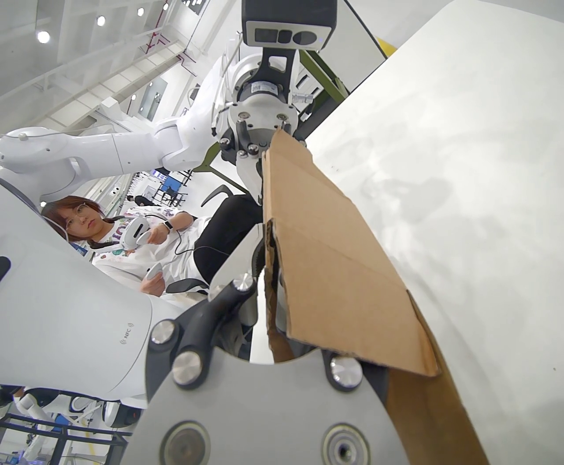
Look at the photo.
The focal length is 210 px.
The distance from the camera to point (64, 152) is 37.5cm.
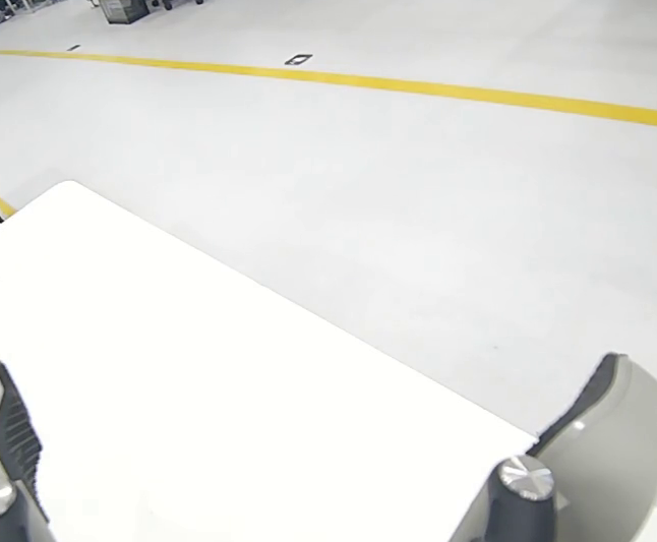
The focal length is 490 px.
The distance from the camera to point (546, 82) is 187.1cm.
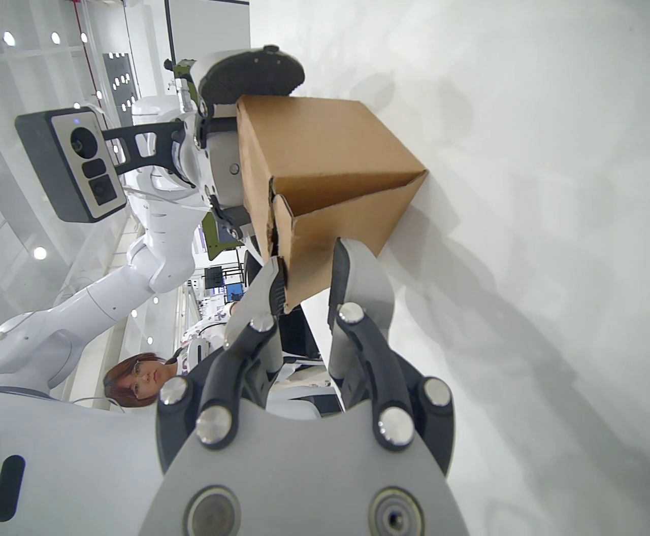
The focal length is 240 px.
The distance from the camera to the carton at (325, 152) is 10.8cm.
